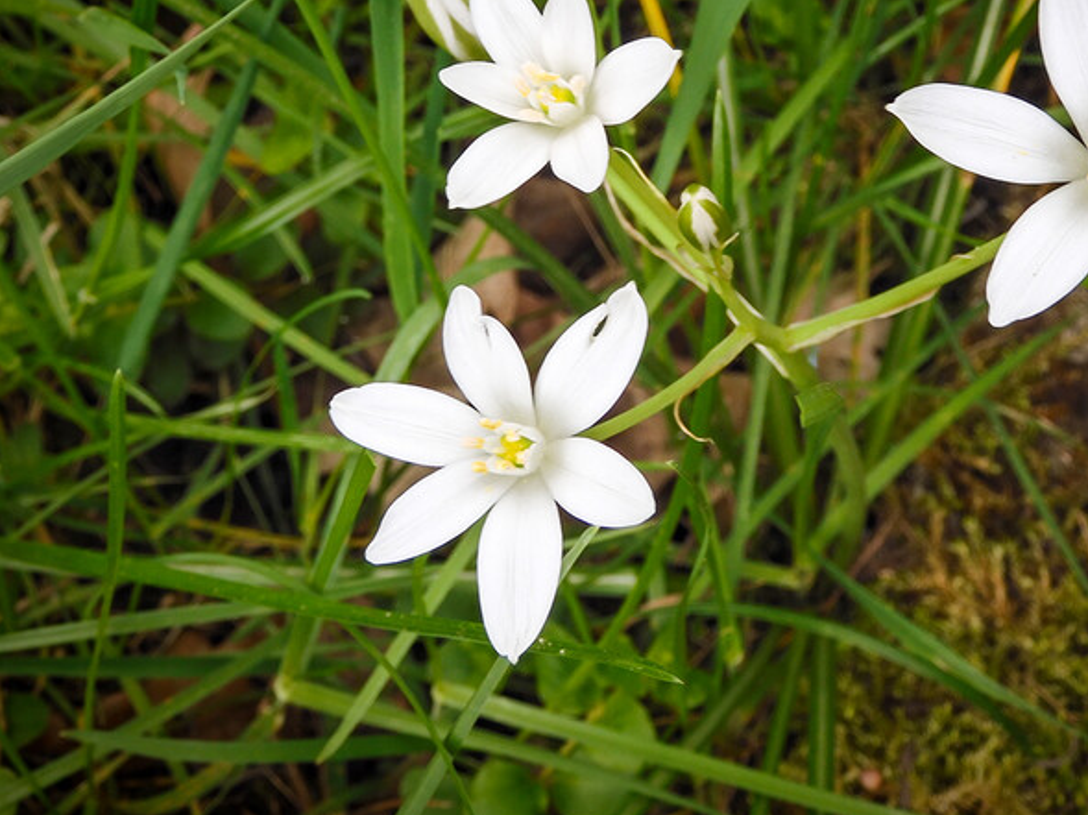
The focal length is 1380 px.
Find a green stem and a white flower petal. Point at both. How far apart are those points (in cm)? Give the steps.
Green stem: at (889, 298), depth: about 12.8 cm
White flower petal: at (991, 133), depth: about 12.7 cm
Offset across the image: about 1.8 cm
Depth offset = 12.8 - 12.7 = 0.1 cm
Straight-line distance = sqrt(offset across the image^2 + depth offset^2) = sqrt(1.8^2 + 0.1^2) = 1.8 cm
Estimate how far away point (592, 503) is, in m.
0.125
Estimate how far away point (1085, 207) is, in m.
0.127
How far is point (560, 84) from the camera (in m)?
0.135
